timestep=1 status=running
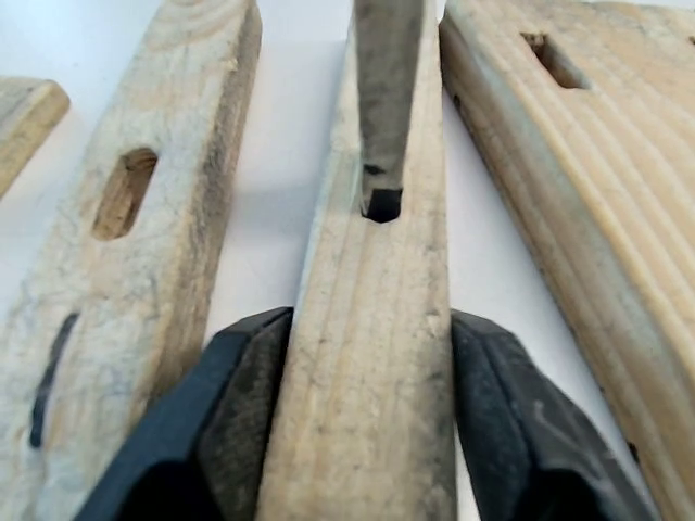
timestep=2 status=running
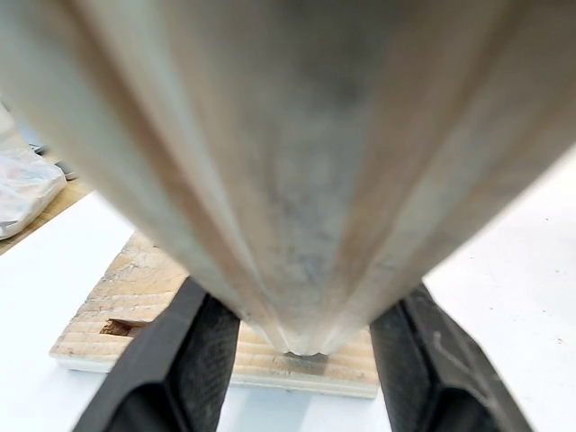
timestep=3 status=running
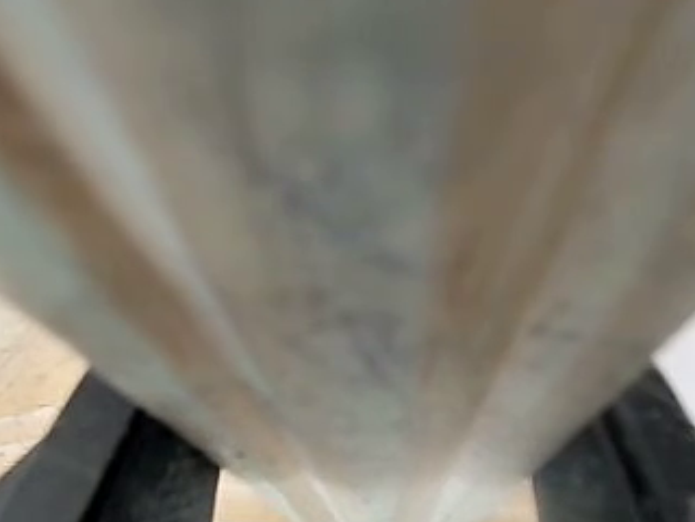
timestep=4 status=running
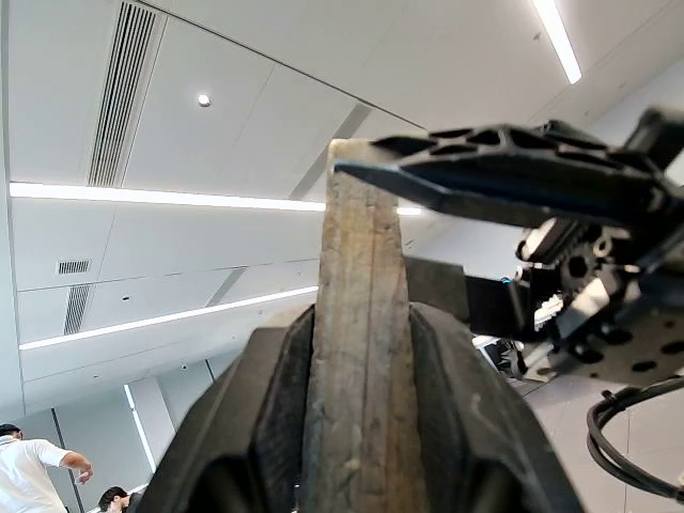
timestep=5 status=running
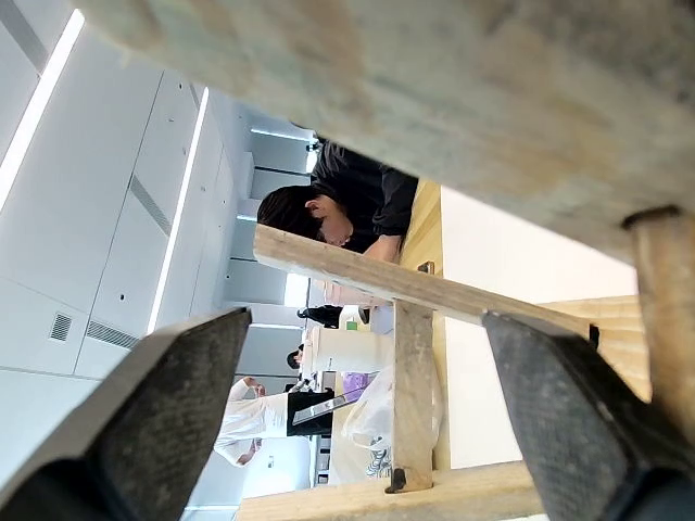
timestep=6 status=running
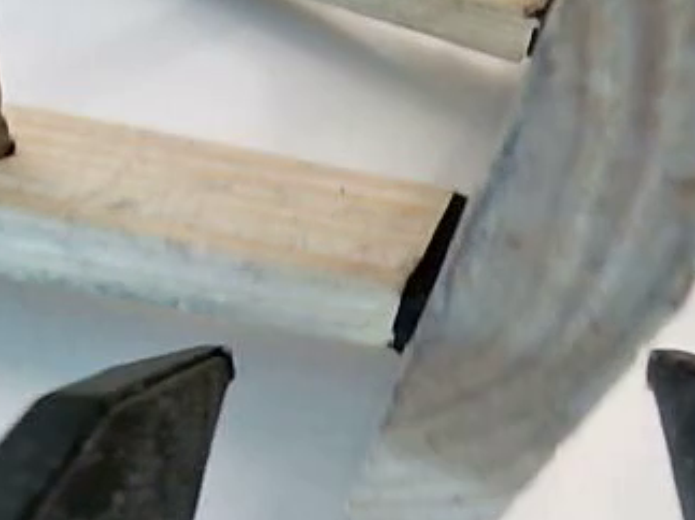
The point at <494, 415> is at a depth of 90 millimeters.
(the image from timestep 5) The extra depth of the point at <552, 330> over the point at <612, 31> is 38 millimeters.
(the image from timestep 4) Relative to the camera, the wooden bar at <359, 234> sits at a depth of 109 millimeters.
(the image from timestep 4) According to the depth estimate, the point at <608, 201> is 101 millimeters from the camera.
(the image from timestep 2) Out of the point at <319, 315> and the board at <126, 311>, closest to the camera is the point at <319, 315>.
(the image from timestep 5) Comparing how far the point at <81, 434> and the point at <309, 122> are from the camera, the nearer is the point at <81, 434>.
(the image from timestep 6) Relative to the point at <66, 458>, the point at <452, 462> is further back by 37 millimeters.
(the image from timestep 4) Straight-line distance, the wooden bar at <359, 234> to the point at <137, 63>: 1785 millimeters.
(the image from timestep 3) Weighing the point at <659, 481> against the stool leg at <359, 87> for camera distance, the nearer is the stool leg at <359, 87>.
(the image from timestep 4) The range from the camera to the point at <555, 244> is 148 millimeters.
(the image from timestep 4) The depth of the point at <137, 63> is 1355 millimeters.
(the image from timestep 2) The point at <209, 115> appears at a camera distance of 36 millimeters.
